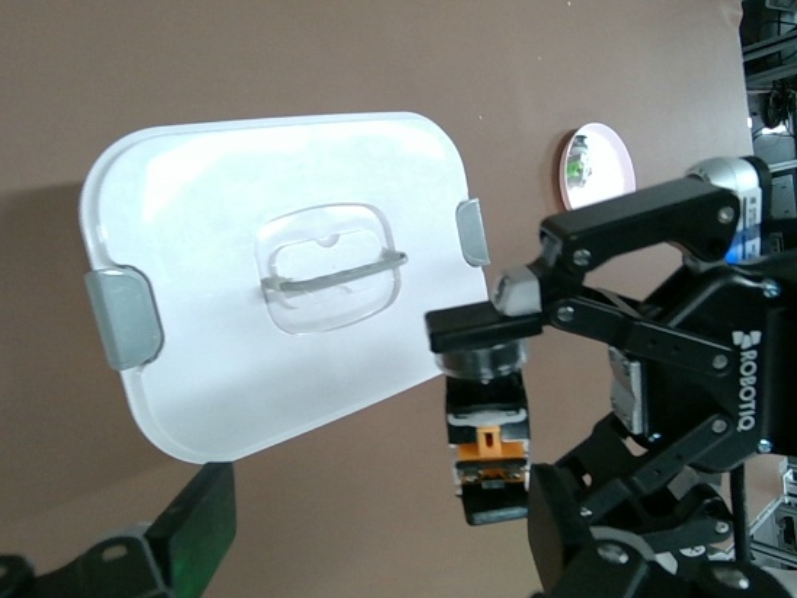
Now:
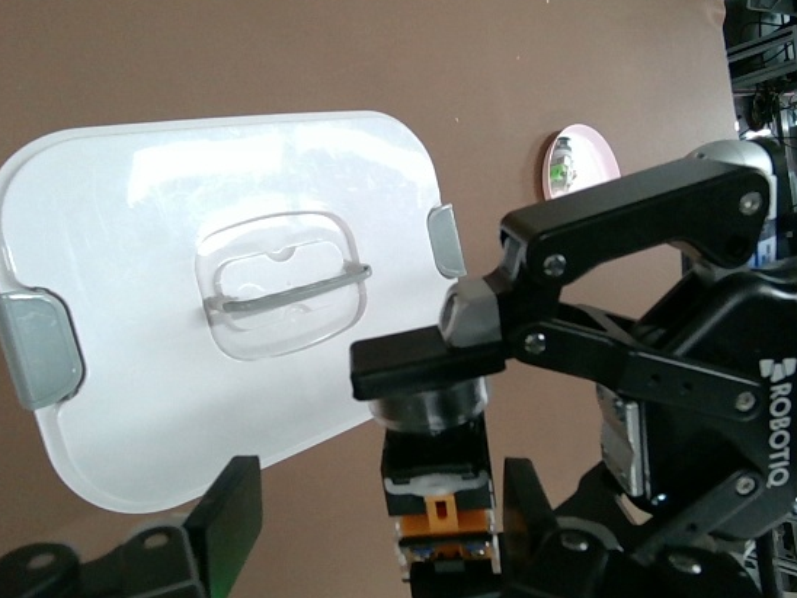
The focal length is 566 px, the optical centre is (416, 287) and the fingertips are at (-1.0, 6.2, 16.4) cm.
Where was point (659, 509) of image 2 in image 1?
[654, 445]
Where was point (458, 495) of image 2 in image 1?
[503, 427]
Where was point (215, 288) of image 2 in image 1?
[271, 270]
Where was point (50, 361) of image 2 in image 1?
[135, 329]
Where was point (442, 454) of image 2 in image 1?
[492, 396]
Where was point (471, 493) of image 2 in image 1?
[513, 426]
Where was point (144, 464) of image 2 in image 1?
[213, 422]
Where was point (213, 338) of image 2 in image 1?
[269, 314]
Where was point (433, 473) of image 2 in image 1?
[485, 409]
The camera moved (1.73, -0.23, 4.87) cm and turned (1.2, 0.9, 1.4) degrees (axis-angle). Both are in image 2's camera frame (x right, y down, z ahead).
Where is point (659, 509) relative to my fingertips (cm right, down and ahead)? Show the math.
In image 1: (654, 445)
Lens distortion: small
With the camera's turn undone = (654, 445) rotated by (-1.2, -0.9, -1.4) degrees = (649, 451)
Shift in y = 451 - 509 = -58 px
Pixels from centre = 451 - 287 = 164 px
Depth = (focal length * move down - pixels from centre * move ahead) / shift = (566 * (-0.23) - 164 * 4.87) / (-58) = (-130.18 - 798.68) / (-58) = -928.86 / (-58) = 16.0 cm
Right of the camera ≈ 7.0 cm
Down from the camera ≈ 6.4 cm
Offset = (right, down, depth) - fingertips = (7.0, 6.4, 16.0) - (-1.0, 6.2, 16.4) = (8.0, 0.2, -0.4) cm
If I closed now, would that point be between the fingertips? no
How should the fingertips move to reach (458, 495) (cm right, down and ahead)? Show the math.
In image 1: (503, 427)
Lens distortion: small
With the camera's turn undone = (503, 427) rotated by (-1.2, -0.9, -1.4) degrees = (498, 437)
Shift in y = 437 - 495 = -58 px
Pixels from centre = 437 - 287 = 150 px
Depth = (focal length * move down - pixels from centre * move ahead) / shift = (566 * (-0.23) - 150 * 4.87) / (-58) = (-130.18 - 730.5) / (-58) = -860.68 / (-58) = 14.8 cm
Right of the camera = (x - centre x) * depth / focal length = (458 - 416) * 14.8 / 566 = 1.1 cm
Down from the camera = (y - centre y) * depth / focal length = (495 - 287) * 14.8 / 566 = 5.4 cm
Offset = (right, down, depth) - fingertips = (1.1, 5.4, 14.8) - (-1.0, 6.2, 16.4) = (2.1, -0.8, -1.6) cm
If I closed now, would that point be between the fingertips? maybe
